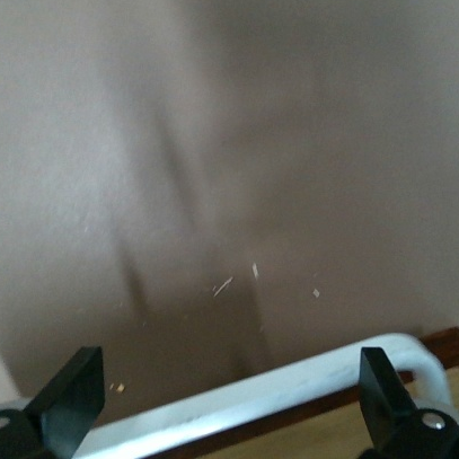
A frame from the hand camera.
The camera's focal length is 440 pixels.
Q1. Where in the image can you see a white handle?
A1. (267,397)

